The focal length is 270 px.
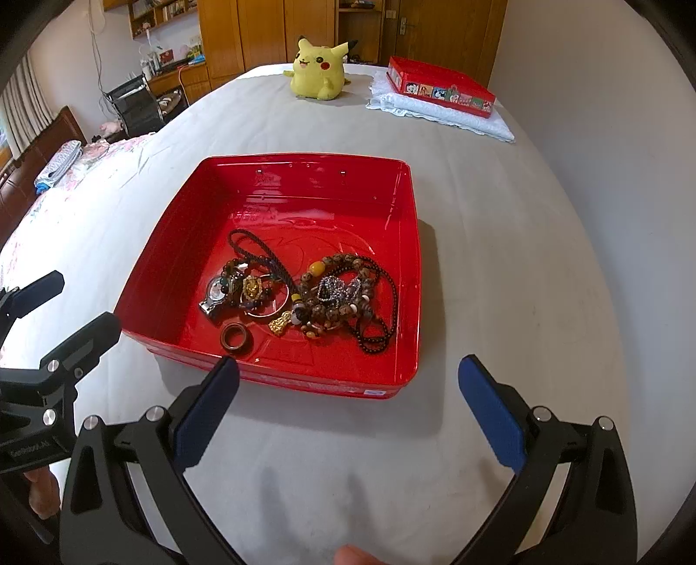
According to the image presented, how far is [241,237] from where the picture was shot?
0.287 meters

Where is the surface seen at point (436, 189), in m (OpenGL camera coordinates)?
(0.122, 0.133, -0.342)

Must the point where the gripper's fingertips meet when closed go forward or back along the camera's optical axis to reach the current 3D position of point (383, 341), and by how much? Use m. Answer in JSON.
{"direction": "forward", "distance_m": 0.101}

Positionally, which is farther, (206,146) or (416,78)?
(416,78)

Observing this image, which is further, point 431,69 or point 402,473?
point 431,69

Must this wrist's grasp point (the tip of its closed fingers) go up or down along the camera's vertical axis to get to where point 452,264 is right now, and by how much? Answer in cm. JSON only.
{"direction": "up", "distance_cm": 5.9}

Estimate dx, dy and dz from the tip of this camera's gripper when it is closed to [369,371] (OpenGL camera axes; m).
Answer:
(0.016, -0.036, -0.087)

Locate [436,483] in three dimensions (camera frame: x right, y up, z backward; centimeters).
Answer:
(7.1, -16.1, -16.4)

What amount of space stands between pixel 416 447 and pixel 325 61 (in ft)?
2.158

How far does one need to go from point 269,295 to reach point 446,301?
0.565 feet

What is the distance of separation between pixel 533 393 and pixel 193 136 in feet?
2.308

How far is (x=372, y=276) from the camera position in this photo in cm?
26.3

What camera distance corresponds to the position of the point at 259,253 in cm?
27.7

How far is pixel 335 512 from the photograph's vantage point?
15.2 cm

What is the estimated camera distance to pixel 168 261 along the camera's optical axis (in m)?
0.232

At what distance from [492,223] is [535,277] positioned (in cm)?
9.2

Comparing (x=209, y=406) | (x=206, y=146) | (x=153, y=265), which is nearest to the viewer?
(x=209, y=406)

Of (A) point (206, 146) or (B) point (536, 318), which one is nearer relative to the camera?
(B) point (536, 318)

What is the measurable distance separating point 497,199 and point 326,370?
1.122 ft

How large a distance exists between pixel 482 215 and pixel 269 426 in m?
0.349

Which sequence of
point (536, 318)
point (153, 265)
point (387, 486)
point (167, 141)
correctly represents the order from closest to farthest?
point (387, 486) < point (153, 265) < point (536, 318) < point (167, 141)

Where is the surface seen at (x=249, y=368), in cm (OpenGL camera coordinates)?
(-6.4, -5.4, -15.8)

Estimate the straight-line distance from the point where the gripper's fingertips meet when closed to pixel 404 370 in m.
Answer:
0.070

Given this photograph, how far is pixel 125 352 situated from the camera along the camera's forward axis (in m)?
0.205

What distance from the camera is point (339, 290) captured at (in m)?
0.240

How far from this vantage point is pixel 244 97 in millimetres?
546

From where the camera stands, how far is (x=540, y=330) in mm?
237
